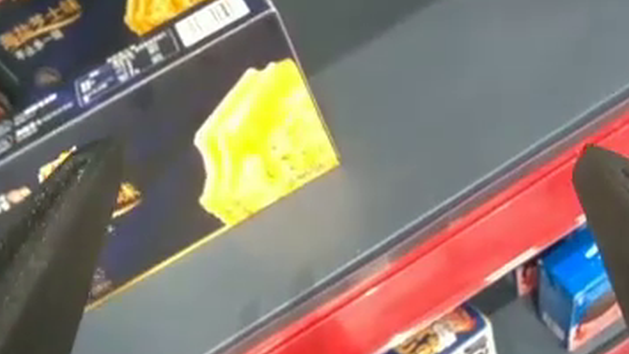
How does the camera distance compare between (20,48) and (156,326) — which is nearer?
(156,326)

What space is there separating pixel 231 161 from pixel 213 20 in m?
0.069

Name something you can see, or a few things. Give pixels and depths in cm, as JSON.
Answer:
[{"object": "red rail", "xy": [514, 213], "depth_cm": 28.9}]

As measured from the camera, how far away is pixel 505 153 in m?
0.293

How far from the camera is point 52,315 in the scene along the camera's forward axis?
0.090 m

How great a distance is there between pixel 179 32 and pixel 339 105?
123 millimetres

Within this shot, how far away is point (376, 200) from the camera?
29.9cm

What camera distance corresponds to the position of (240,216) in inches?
12.30

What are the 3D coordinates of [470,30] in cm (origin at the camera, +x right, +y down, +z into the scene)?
(9.4, -8.8, 35.4)

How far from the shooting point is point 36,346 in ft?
0.277

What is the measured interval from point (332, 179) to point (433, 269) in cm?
7.2

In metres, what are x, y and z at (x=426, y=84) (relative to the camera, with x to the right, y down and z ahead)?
(0.064, -0.054, 0.338)

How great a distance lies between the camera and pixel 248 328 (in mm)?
276

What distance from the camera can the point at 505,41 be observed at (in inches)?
13.43

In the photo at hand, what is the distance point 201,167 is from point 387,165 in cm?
9.9

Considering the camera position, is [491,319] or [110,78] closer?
[110,78]

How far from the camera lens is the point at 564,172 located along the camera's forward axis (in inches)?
11.38
